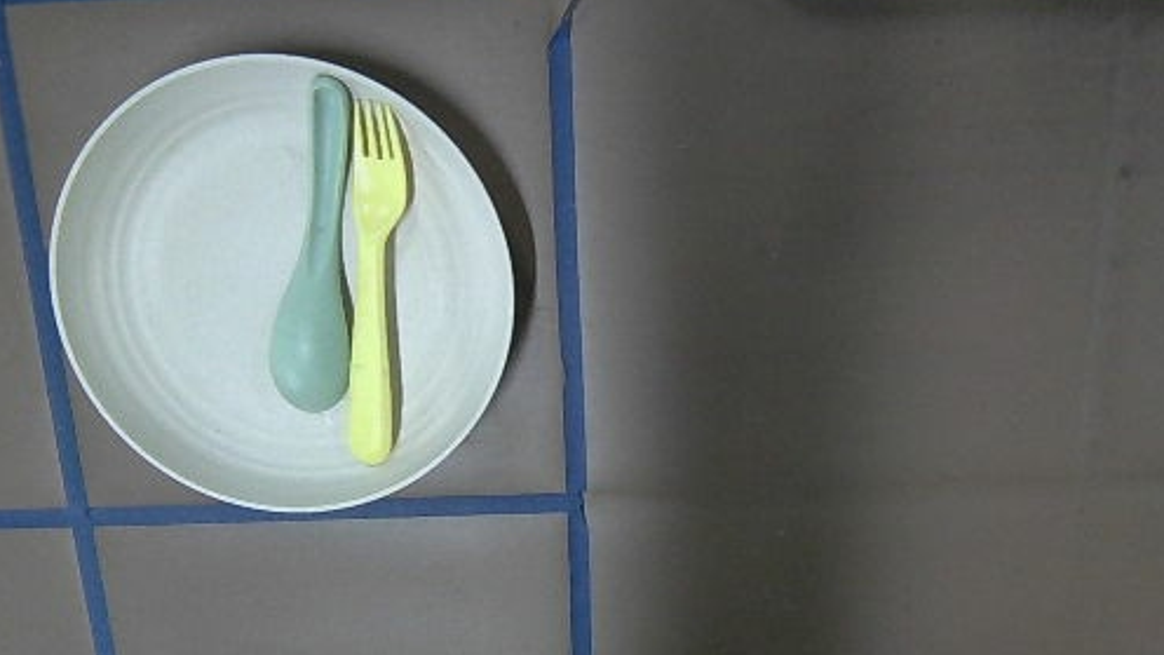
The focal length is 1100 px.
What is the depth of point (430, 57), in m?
0.469
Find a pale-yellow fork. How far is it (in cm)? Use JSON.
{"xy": [374, 311], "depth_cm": 48.9}
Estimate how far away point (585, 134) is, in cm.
47.8
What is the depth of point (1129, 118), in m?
0.474
